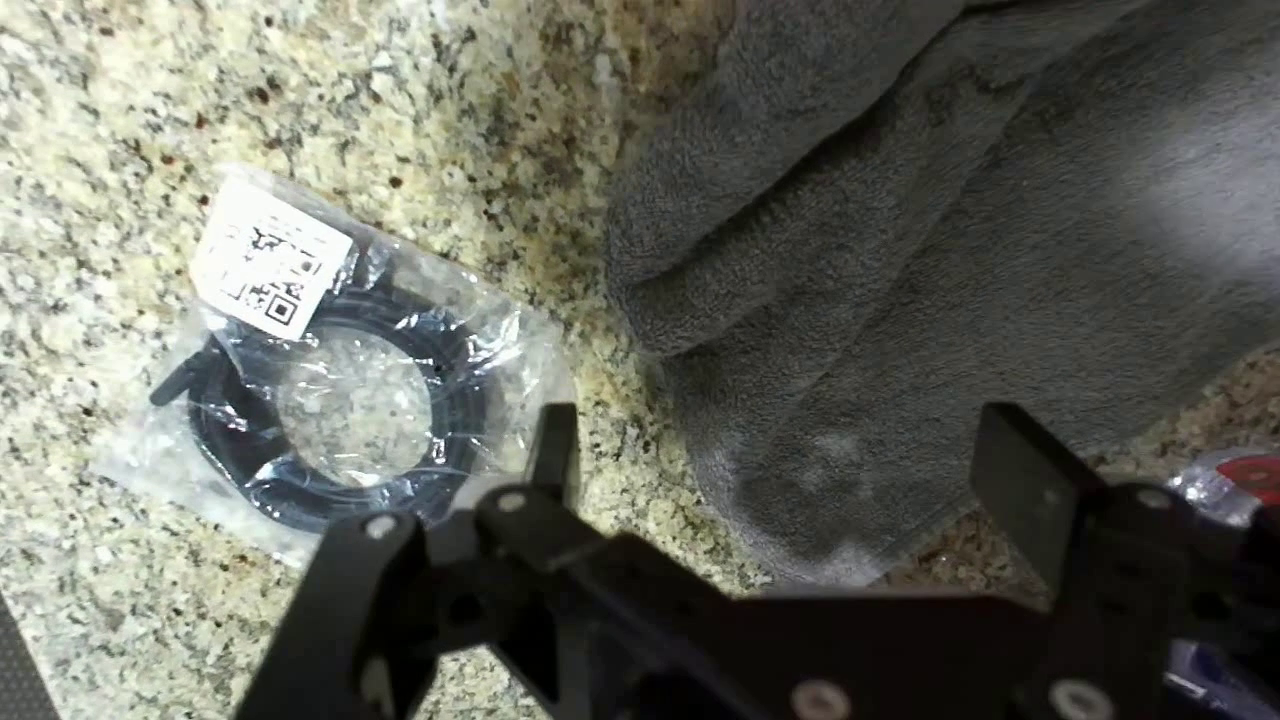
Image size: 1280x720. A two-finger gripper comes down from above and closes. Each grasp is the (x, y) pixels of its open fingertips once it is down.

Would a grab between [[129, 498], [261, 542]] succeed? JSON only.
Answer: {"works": false, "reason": "finger_hits_object"}

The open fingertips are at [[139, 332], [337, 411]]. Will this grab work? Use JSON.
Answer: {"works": true}

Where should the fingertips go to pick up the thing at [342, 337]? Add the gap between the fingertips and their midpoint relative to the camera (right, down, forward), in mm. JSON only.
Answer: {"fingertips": [[187, 322], [314, 399]], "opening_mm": 62, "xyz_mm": [-177, 0, 332]}

